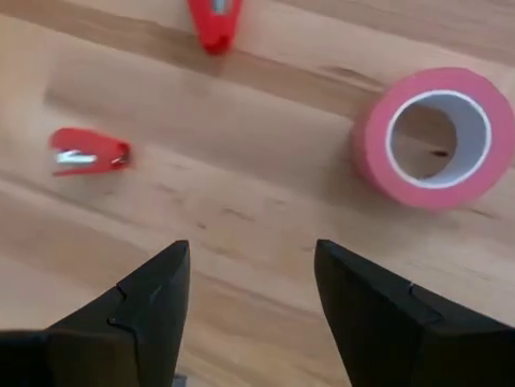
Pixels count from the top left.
right shift needed to reach the red stapler at (89,153)? nope
How far forward until the jaws are level with the pink tape roll at (435,134)? It's 7.2 cm.
Quick one: depth of the red stapler at (89,153)? The camera is 18.4 cm from the red stapler at (89,153).
